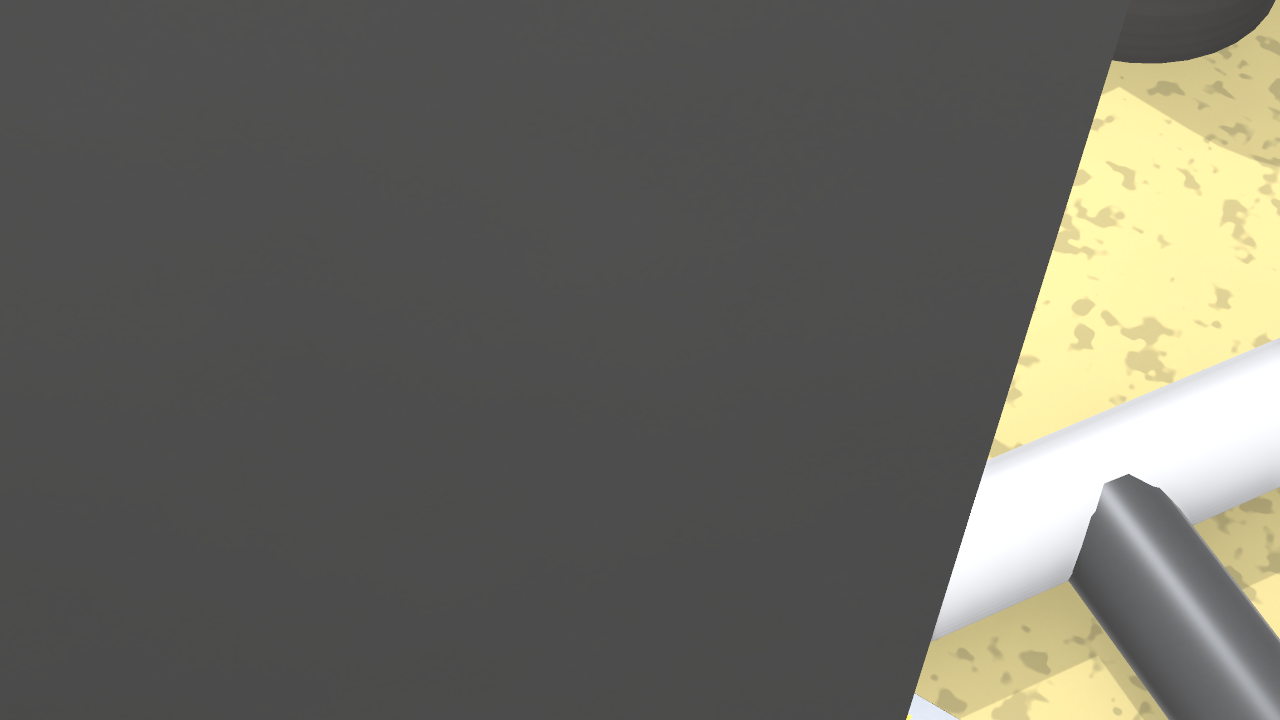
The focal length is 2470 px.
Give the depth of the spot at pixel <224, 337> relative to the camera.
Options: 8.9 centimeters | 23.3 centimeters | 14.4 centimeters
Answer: 23.3 centimeters
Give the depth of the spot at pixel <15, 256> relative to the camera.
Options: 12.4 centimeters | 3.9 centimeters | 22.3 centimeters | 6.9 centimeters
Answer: 22.3 centimeters
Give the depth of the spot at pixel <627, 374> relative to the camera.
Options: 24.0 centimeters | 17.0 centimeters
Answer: 24.0 centimeters
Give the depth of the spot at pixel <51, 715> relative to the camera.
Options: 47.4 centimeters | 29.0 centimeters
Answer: 29.0 centimeters
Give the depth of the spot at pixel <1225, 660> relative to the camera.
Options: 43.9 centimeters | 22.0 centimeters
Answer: 43.9 centimeters
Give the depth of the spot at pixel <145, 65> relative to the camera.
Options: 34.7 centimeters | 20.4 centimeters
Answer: 20.4 centimeters
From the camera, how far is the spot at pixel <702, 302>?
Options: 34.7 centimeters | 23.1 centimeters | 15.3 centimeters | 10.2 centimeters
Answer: 23.1 centimeters
